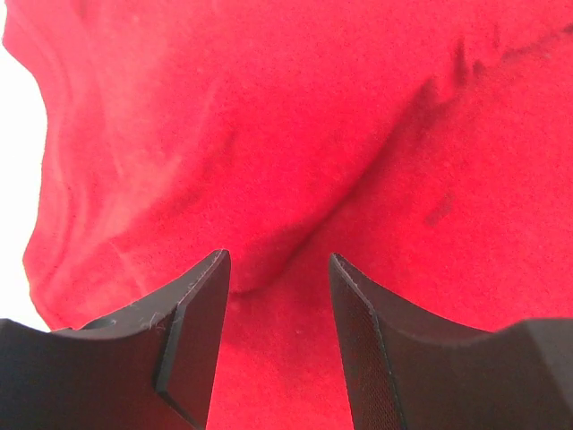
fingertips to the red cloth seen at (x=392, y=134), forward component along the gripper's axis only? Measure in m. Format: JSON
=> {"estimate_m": 0.033}
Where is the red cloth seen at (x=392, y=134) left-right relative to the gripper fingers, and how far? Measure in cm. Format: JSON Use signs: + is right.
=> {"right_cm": 4.6}
